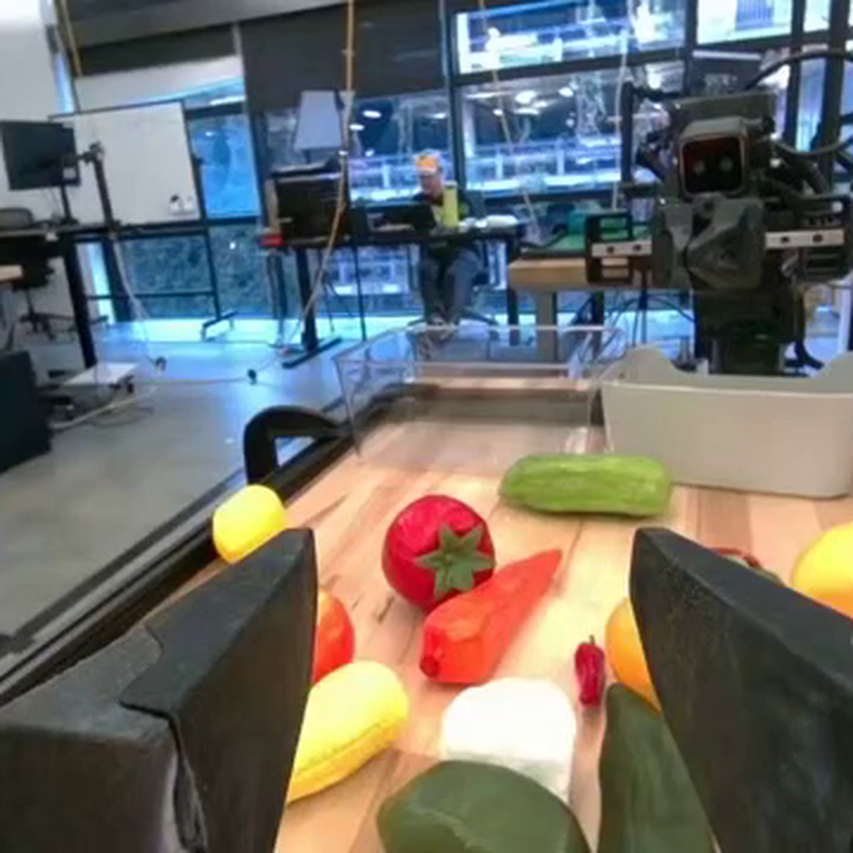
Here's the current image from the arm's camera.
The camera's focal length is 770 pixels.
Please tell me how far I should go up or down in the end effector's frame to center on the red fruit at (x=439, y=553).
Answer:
Down: 15.3 cm.
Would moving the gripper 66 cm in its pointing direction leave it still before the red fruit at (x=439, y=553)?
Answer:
No.
